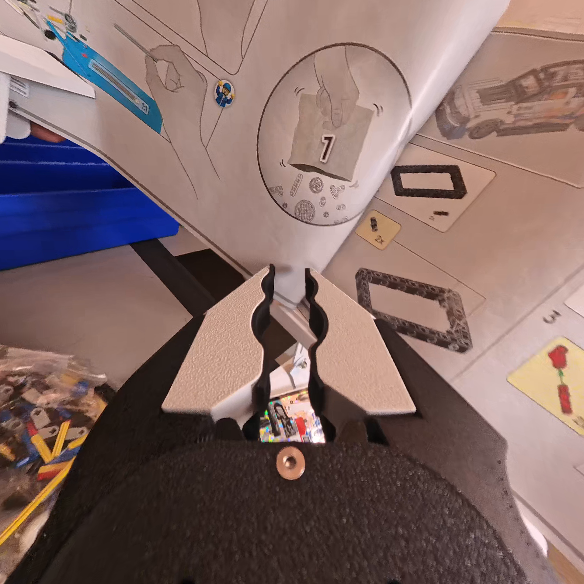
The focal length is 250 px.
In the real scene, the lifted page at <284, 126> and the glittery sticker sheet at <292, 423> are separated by 0.278 metres, point to point.
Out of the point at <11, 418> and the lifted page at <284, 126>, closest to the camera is the lifted page at <284, 126>.
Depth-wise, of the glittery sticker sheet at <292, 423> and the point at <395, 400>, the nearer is the point at <395, 400>.
